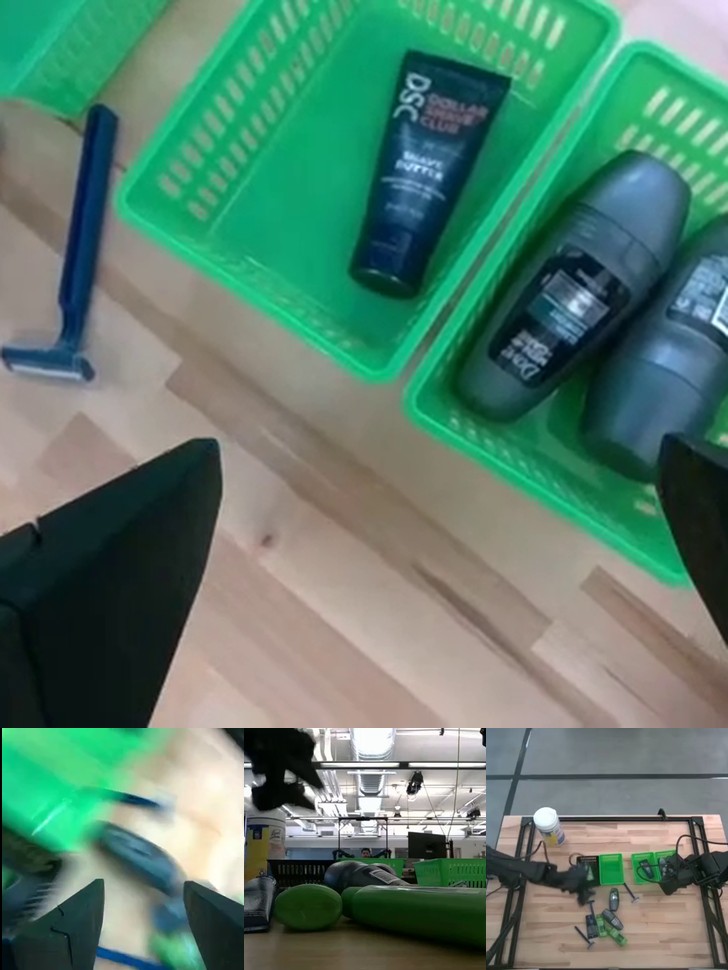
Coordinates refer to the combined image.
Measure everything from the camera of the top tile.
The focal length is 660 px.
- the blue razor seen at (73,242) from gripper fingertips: 0.22 metres
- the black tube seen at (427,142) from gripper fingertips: 0.18 metres
